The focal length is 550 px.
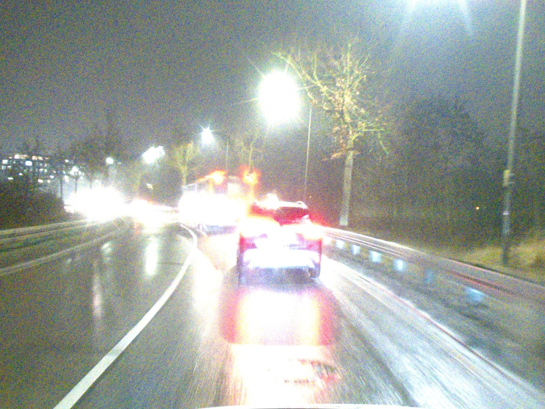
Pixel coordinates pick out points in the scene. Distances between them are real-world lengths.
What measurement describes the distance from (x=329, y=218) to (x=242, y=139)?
33901 millimetres

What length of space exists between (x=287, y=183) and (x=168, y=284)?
9.45ft

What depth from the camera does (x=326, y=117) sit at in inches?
876

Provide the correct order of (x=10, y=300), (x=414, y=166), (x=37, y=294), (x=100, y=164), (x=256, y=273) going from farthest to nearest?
(x=100, y=164)
(x=414, y=166)
(x=256, y=273)
(x=37, y=294)
(x=10, y=300)

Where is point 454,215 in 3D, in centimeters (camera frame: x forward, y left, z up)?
(2474, -830, -46)

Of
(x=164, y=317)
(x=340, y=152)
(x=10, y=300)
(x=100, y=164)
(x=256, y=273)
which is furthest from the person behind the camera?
(x=100, y=164)

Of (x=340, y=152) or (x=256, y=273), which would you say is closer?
(x=256, y=273)

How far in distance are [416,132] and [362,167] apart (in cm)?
435

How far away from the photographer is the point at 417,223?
33.8m

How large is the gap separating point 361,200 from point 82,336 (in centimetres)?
2672

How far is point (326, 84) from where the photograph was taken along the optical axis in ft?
59.7

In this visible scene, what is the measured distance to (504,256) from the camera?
14.6m

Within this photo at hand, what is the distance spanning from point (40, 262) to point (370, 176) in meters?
23.1

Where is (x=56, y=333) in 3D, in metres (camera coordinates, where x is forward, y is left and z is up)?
(6.57, 2.54, -1.44)

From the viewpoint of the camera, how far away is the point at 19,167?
165ft

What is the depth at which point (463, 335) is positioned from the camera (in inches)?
252

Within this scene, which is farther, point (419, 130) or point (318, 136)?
point (419, 130)

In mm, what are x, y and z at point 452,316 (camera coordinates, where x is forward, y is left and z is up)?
(7181, -2372, -1413)

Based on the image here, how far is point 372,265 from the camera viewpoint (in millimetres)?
13202

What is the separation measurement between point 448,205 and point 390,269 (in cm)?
1411

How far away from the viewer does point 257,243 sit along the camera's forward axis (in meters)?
10.4

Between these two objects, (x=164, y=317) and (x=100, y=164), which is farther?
(x=100, y=164)

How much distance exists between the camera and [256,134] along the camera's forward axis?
4476cm
